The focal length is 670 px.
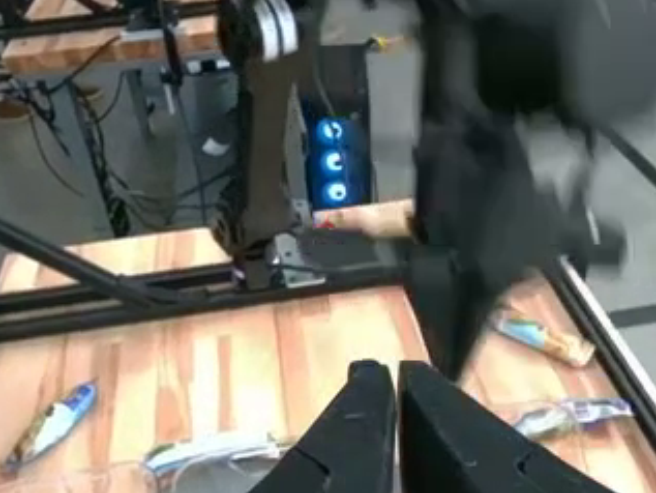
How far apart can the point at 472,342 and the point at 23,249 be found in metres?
0.57

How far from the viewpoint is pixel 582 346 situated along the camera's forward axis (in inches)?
29.36

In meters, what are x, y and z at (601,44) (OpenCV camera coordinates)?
(0.122, -0.090, 0.303)

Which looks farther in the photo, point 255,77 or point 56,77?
point 56,77

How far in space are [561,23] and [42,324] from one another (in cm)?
72.9

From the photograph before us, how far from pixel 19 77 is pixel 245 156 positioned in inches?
48.88

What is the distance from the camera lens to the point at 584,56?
30.0 centimetres

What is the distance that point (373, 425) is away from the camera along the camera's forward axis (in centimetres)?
7.9

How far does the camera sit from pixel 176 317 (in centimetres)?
84.9

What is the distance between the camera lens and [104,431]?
2.330 feet

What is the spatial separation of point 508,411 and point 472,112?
17.03 inches

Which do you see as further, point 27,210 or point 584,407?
point 27,210

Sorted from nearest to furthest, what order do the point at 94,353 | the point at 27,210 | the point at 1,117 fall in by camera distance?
the point at 94,353 → the point at 27,210 → the point at 1,117

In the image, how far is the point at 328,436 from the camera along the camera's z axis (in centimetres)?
7.7

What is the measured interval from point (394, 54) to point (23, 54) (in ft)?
8.15

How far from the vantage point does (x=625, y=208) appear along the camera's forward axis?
2.46 m

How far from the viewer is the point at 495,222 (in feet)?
1.13

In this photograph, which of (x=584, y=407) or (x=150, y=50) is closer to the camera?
(x=584, y=407)

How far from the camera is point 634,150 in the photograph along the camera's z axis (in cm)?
280.9

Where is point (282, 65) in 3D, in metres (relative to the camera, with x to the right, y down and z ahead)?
(-0.039, -0.156, 0.595)

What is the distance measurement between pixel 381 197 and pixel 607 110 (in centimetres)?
233.2

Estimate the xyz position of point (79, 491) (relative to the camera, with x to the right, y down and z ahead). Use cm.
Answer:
(-24.3, 24.0, 65.2)

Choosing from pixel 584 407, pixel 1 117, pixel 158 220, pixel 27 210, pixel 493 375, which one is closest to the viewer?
pixel 584 407
